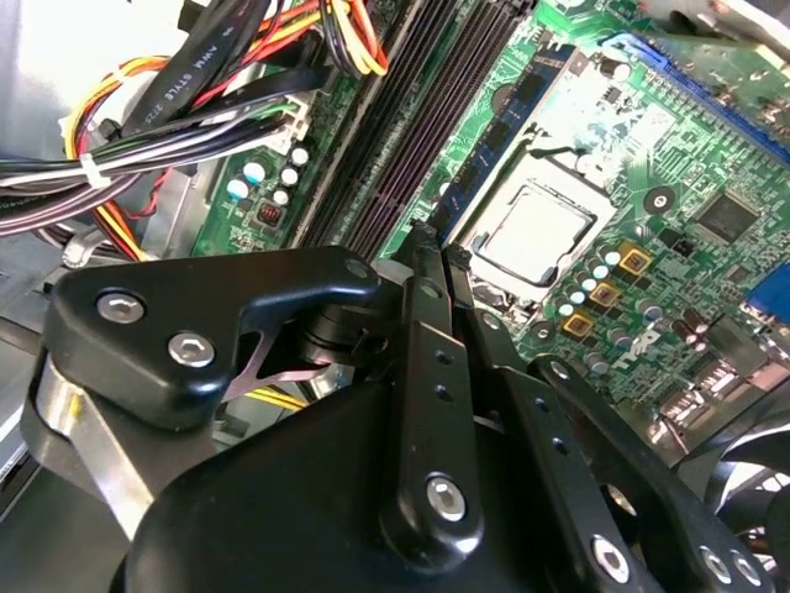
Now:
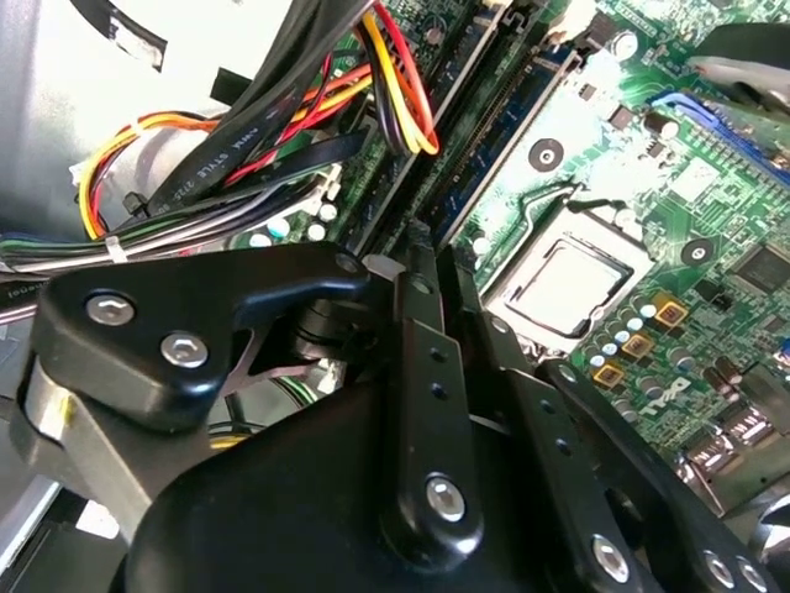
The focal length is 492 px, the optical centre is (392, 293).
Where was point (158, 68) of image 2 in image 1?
[129, 1]
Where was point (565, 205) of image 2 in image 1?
[528, 151]
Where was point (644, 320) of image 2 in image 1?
[610, 268]
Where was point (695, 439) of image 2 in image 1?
[667, 394]
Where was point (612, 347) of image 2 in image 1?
[580, 296]
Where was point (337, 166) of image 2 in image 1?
[304, 105]
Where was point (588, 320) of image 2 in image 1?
[555, 268]
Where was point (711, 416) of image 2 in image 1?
[682, 371]
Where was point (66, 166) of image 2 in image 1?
[53, 120]
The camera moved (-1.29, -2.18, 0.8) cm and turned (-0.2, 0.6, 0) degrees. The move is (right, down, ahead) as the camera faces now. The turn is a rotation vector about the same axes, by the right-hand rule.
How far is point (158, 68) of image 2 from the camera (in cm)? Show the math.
Same point in image 1: (129, 1)
Lens distortion: small
Without the rotation = (129, 1) rotated by (0.2, -0.6, 0) degrees = (122, -3)
Parallax in y = -3 - 68 = -71 px
Pixels from centre = -3 - 293 = -296 px
Depth = (focal length × move down - pixels from centre × move ahead) / parallax = (492 × (-2.18) - (-296) × 0.8) / (-71) = (-1072.56 - (-236.8)) / (-71) = -835.76 / (-71) = 11.8 cm
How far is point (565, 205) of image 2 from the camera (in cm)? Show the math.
Same point in image 1: (528, 151)
Lens distortion: small
Without the rotation = (528, 151) rotated by (0.2, -0.6, 0) degrees = (523, 150)
Parallax in y = 150 - 205 = -55 px
Pixels from centre = 150 - 293 = -143 px
Depth = (focal length × move down - pixels from centre × move ahead) / parallax = (492 × (-2.18) - (-143) × 0.8) / (-55) = (-1072.56 - (-114.4)) / (-55) = -958.16 / (-55) = 17.4 cm
